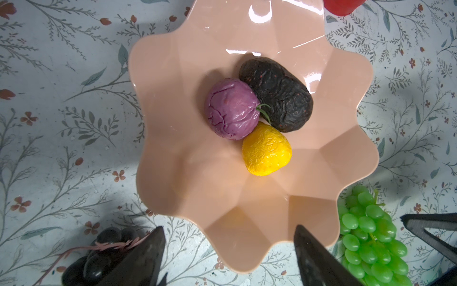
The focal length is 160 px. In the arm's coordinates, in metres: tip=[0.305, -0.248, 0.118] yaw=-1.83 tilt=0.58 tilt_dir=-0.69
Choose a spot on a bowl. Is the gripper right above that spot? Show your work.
Bowl: at (196, 183)
Where the gripper would land: (209, 202)
Error right in the image ~ -0.012 m
Error up in the image ~ 0.018 m
Image right, in the arm's axes = (cos(yaw), sin(yaw)) = (cos(-1.83), sin(-1.83)) = (-0.256, -0.967)
Image up, in the arm's axes = (-sin(yaw), cos(yaw)) = (0.967, -0.256)
Move = error right * image right + error up * image up = -0.012 * (-0.256, -0.967) + 0.018 * (0.967, -0.256) = (0.020, 0.007) m
New position = tip + move = (0.305, -0.248) + (0.020, 0.007) = (0.325, -0.241) m
Distance to move = sqrt(0.020**2 + 0.007**2) = 0.021 m
Lined up (within 0.02 m)? 0.021 >= 0.02, so no
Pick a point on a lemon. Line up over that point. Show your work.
Lemon: at (267, 149)
Where the gripper would land: (209, 202)
Error right in the image ~ 0.054 m
Error up in the image ~ 0.049 m
Image right, in the arm's axes = (cos(yaw), sin(yaw)) = (cos(-1.83), sin(-1.83)) = (-0.256, -0.967)
Image up, in the arm's axes = (-sin(yaw), cos(yaw)) = (0.967, -0.256)
Move = error right * image right + error up * image up = 0.054 * (-0.256, -0.967) + 0.049 * (0.967, -0.256) = (0.034, -0.065) m
New position = tip + move = (0.305, -0.248) + (0.034, -0.065) = (0.339, -0.313) m
Distance to move = sqrt(0.034**2 + (-0.065)**2) = 0.073 m
Lined up already (within 0.02 m)? 0.073 >= 0.02, so no
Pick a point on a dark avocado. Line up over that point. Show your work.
Dark avocado: at (278, 88)
Where the gripper would land: (209, 202)
Error right in the image ~ 0.064 m
Error up in the image ~ 0.105 m
Image right, in the arm's axes = (cos(yaw), sin(yaw)) = (cos(-1.83), sin(-1.83)) = (-0.256, -0.967)
Image up, in the arm's axes = (-sin(yaw), cos(yaw)) = (0.967, -0.256)
Move = error right * image right + error up * image up = 0.064 * (-0.256, -0.967) + 0.105 * (0.967, -0.256) = (0.085, -0.089) m
New position = tip + move = (0.305, -0.248) + (0.085, -0.089) = (0.390, -0.337) m
Distance to move = sqrt(0.085**2 + (-0.089)**2) = 0.123 m
Lined up already (within 0.02 m)? 0.123 >= 0.02, so no
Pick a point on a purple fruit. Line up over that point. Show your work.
Purple fruit: at (232, 101)
Where the gripper would land: (209, 202)
Error right in the image ~ 0.017 m
Error up in the image ~ 0.088 m
Image right, in the arm's axes = (cos(yaw), sin(yaw)) = (cos(-1.83), sin(-1.83)) = (-0.256, -0.967)
Image up, in the arm's axes = (-sin(yaw), cos(yaw)) = (0.967, -0.256)
Move = error right * image right + error up * image up = 0.017 * (-0.256, -0.967) + 0.088 * (0.967, -0.256) = (0.081, -0.039) m
New position = tip + move = (0.305, -0.248) + (0.081, -0.039) = (0.386, -0.287) m
Distance to move = sqrt(0.081**2 + (-0.039)**2) = 0.090 m
Lined up already (within 0.02 m)? 0.090 >= 0.02, so no
